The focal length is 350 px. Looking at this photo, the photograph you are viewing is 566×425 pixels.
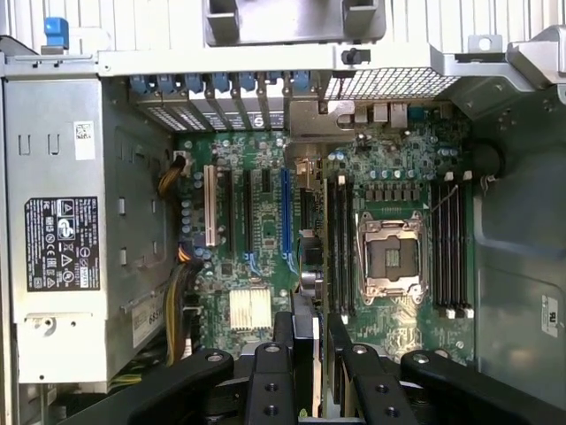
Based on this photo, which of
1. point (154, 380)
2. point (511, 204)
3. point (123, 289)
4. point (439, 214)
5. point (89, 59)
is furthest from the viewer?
point (439, 214)

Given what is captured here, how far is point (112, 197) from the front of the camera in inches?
9.83

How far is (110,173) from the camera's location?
249mm

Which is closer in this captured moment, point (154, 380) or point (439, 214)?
point (154, 380)

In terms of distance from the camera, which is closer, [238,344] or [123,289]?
[123,289]

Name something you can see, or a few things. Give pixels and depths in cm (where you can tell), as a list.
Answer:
- motherboard (256, 221): 38.1 cm
- gpu (307, 265)

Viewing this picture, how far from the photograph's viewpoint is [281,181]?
0.373m

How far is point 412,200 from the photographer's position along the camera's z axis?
380 millimetres

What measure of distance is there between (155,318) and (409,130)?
0.324 meters

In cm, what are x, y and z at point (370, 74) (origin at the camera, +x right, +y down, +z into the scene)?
(6.3, -10.1, 25.0)

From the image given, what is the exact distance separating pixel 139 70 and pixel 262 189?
0.178 metres

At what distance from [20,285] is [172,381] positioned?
0.688ft

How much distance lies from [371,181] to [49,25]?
0.309 m

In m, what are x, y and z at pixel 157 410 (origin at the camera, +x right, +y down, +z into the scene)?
(-0.031, 0.048, 0.086)

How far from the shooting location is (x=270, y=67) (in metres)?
0.231

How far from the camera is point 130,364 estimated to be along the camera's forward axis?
1.072ft

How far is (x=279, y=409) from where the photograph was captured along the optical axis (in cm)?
7.9

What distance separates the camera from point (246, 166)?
379 millimetres
